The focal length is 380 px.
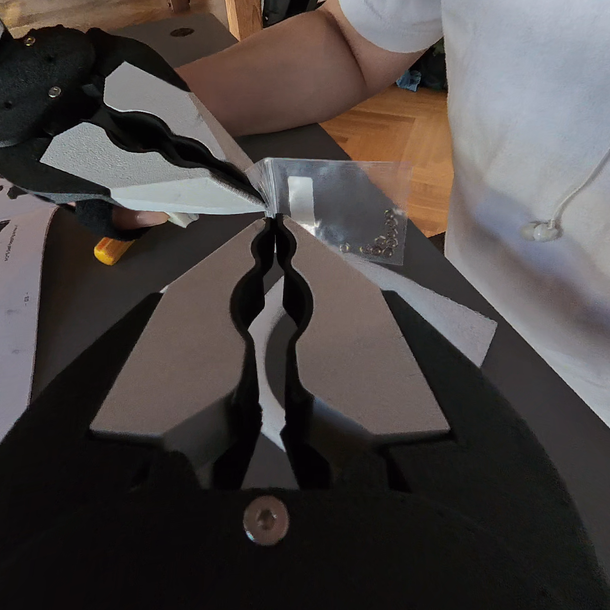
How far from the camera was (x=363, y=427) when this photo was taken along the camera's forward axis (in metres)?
0.070

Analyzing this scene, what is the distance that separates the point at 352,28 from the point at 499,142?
0.182 meters

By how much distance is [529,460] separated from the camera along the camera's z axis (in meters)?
0.067

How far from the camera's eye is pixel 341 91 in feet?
1.121

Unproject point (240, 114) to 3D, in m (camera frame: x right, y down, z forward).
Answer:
(-0.058, -0.171, 0.314)

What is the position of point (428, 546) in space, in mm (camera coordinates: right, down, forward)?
(15, 29, 53)

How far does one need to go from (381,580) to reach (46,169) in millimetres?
180

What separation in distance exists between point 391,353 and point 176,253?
21.6cm

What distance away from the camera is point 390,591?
50mm

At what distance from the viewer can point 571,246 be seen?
233mm

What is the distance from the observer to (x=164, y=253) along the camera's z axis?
26.2 centimetres

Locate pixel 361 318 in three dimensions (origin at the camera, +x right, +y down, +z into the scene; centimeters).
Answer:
(1.2, 0.2, 9.0)

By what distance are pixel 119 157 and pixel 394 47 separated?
0.950 feet

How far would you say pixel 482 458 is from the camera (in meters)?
0.067

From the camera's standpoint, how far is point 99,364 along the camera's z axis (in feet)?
0.251

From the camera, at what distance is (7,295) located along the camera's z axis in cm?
23.4

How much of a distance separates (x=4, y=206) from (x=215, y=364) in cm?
32.7
